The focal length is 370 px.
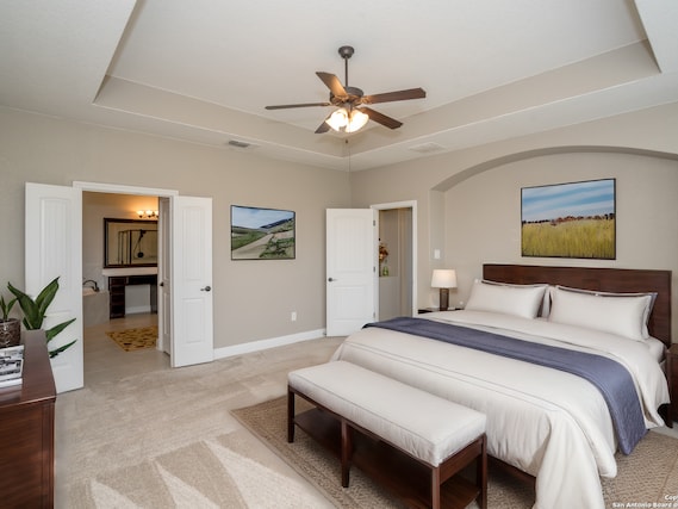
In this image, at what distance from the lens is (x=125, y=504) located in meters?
1.99

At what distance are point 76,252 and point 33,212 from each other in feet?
1.59

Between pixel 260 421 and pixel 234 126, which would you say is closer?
pixel 260 421

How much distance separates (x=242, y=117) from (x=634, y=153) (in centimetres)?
399

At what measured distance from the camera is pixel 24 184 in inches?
133

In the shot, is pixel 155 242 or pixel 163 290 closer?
pixel 163 290

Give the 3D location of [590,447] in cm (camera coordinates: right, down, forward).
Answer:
(126, 97, 187)

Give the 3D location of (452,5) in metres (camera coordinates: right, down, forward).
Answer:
(0.73, -1.60, 2.39)

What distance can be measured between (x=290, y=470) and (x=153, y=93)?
3514 millimetres

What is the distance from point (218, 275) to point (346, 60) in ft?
9.66

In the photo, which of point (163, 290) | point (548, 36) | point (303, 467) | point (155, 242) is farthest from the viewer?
point (155, 242)

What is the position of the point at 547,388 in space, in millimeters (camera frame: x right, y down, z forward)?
(1130, 724, 2025)

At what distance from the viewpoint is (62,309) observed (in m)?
3.50

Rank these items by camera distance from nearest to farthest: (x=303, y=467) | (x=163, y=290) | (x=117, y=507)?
(x=117, y=507), (x=303, y=467), (x=163, y=290)

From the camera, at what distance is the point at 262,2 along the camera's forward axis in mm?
2353

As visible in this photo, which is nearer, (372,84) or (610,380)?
(610,380)

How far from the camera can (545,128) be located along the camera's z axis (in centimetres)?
384

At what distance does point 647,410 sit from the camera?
253 centimetres

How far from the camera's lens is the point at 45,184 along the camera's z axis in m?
3.47

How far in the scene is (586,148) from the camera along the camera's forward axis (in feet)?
12.3

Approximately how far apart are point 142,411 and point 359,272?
338 cm

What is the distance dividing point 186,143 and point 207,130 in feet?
1.86

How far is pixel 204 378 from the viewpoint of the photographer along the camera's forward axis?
3.90 metres
